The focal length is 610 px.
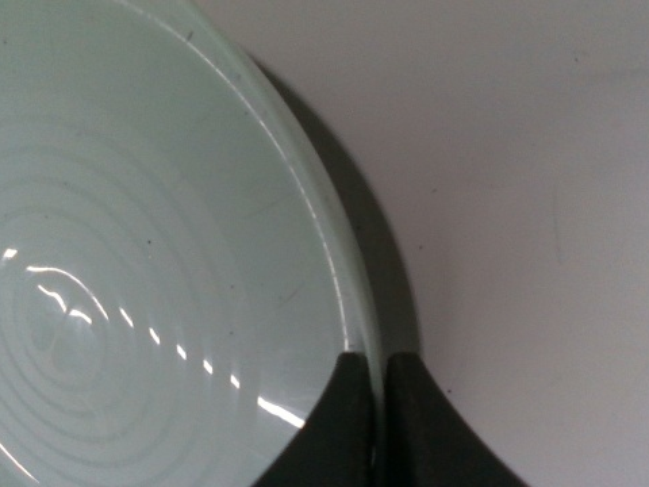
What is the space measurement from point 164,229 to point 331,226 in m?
0.049

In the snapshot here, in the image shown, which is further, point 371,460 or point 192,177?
point 192,177

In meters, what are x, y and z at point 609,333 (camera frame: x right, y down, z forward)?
(0.073, 0.023, 0.156)

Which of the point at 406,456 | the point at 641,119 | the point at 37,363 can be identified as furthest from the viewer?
the point at 37,363

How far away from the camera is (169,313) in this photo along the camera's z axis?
17.7 cm

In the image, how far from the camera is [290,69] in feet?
0.539

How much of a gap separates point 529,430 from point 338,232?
7.5cm

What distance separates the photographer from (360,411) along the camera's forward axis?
97 millimetres

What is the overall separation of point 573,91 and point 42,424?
0.181m

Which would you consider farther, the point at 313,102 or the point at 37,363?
the point at 37,363

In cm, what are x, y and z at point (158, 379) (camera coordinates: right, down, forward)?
(-4.8, 4.0, 18.1)

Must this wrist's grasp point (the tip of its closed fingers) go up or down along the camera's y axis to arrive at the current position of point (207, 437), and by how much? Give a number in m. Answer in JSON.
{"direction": "down", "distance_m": 0.024}

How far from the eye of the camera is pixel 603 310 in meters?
0.155

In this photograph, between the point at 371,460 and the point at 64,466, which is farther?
the point at 64,466

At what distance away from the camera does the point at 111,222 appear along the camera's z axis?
0.178 meters

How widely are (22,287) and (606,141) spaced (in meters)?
0.170

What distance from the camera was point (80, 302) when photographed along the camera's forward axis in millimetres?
184

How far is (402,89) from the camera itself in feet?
0.524

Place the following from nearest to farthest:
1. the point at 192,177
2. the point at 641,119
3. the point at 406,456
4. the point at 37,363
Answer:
the point at 406,456 < the point at 641,119 < the point at 192,177 < the point at 37,363

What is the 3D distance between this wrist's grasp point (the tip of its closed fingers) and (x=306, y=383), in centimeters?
5.1

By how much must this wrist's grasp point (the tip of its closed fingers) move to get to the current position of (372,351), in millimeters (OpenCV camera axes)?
(3, -2, 46)

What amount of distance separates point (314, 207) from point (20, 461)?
127 mm

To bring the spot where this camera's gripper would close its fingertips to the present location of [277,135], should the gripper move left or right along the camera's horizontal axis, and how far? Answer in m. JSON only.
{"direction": "left", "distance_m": 0.022}

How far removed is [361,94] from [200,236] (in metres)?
0.059

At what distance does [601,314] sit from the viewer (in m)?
0.155

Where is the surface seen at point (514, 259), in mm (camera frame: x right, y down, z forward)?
(50, 4, 159)

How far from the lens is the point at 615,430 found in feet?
0.521
